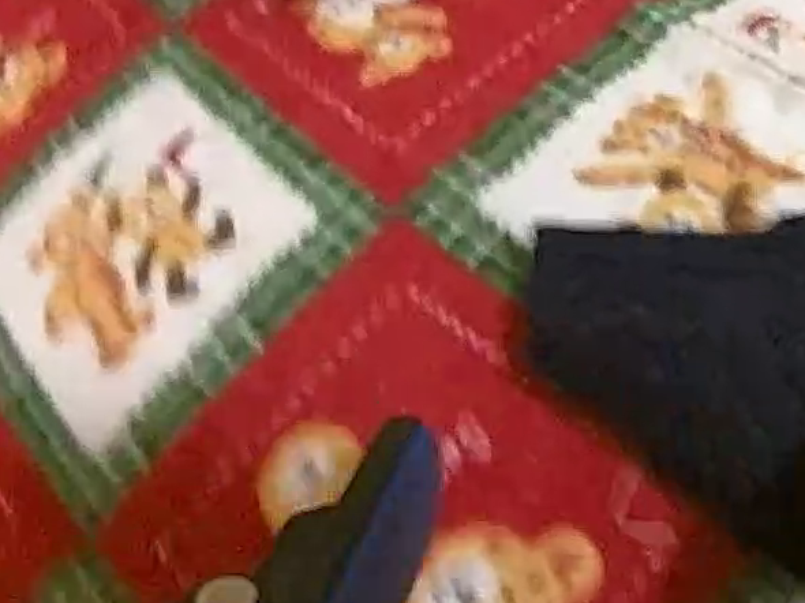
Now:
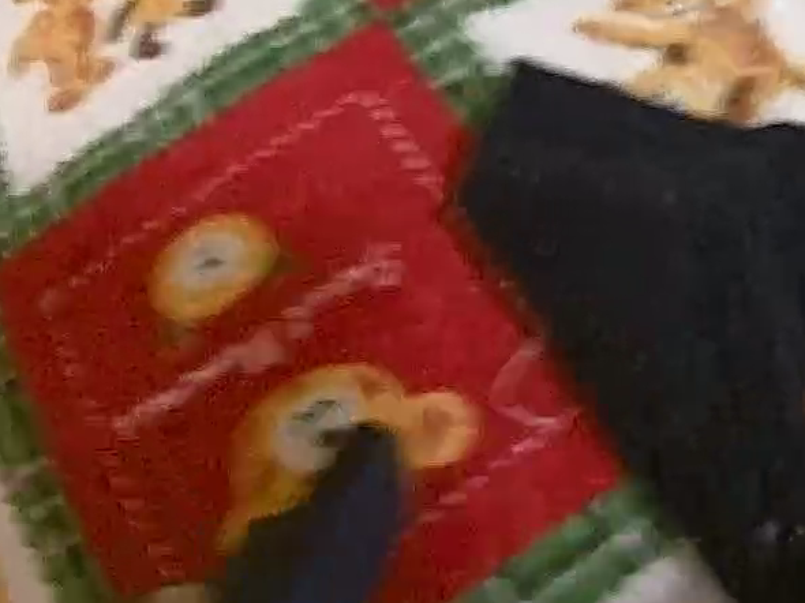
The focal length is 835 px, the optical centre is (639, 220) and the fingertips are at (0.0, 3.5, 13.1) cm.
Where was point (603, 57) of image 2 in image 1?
[609, 200]
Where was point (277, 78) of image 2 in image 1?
[319, 292]
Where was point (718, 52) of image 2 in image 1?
[707, 167]
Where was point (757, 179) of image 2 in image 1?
[780, 275]
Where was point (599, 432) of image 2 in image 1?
[713, 529]
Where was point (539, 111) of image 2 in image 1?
[570, 265]
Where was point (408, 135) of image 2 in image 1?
[461, 317]
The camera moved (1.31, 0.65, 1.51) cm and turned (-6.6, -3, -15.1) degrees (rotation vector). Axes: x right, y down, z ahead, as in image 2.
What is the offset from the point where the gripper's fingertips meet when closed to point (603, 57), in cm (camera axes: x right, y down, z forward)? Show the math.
In image 1: (609, 200)
Lens distortion: small
Corrected for the turn = (609, 200) rotated by (6.6, 3, 15.1) degrees = (671, 103)
Shift in x = 671 - 603 = 68 px
Pixels from centre = 671 - 639 = 32 px
Depth = (focal length * move right - pixels from centre * move ahead) / shift = (835 * 1.31 - 32 * 1.51) / 68 = (1093.85 - 48.32) / 68 = 1045.53 / 68 = 15.4 cm
Right of the camera = (x - centre x) * depth / focal length = (603 - 639) * 15.4 / 835 = -0.7 cm
Down from the camera = (y - centre y) * depth / focal length = (57 - 220) * 15.4 / 835 = -3.0 cm
Offset = (right, down, depth) - fingertips = (-0.7, -3.0, 15.4) - (0.0, 3.5, 13.1) = (-0.7, -6.5, 2.3) cm
Is that point where the fingertips would close? no
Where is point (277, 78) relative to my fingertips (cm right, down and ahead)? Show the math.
In image 1: (319, 292)
Lens distortion: too large to triangulate
Estimated depth: about 14.3 cm
Right of the camera: about -6.7 cm
Down from the camera: about -2.6 cm
Offset = (right, down, depth) - fingertips = (-6.7, -2.6, 14.3) - (0.0, 3.5, 13.1) = (-6.7, -6.1, 1.2) cm
Is that point where the fingertips would close? no
